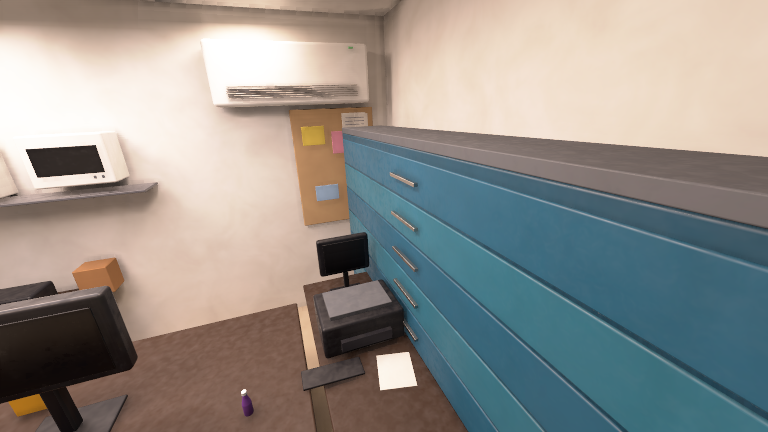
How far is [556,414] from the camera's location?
2.764ft

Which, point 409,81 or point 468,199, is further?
point 409,81

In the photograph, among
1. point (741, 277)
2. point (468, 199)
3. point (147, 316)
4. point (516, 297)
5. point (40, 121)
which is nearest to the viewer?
point (741, 277)

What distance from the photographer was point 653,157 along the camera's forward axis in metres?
0.721

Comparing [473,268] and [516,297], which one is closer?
[516,297]

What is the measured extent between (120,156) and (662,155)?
3.352 meters

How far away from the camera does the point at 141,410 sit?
150.5cm

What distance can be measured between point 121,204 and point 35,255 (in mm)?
774

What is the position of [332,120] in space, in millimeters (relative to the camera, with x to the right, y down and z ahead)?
(-515, -955, 2987)

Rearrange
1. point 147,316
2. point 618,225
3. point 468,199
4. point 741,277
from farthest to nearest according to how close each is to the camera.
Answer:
1. point 147,316
2. point 468,199
3. point 618,225
4. point 741,277

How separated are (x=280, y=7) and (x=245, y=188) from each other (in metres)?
1.624

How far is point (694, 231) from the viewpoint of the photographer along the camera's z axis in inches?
19.81

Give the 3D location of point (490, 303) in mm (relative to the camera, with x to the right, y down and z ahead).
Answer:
(375, 308, 1053)

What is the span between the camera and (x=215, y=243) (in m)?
2.978

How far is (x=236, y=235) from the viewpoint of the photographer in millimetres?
3025

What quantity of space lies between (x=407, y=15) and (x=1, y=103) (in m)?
3.104

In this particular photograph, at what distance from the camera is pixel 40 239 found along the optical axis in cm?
249.1

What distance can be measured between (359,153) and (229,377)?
1700mm

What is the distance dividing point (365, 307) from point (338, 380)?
1.377ft

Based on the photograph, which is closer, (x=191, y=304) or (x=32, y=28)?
(x=32, y=28)

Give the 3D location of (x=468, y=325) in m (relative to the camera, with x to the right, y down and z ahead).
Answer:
(0.343, 0.445, 1.214)

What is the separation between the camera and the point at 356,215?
2789 mm

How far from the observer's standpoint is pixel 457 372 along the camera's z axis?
4.482 feet
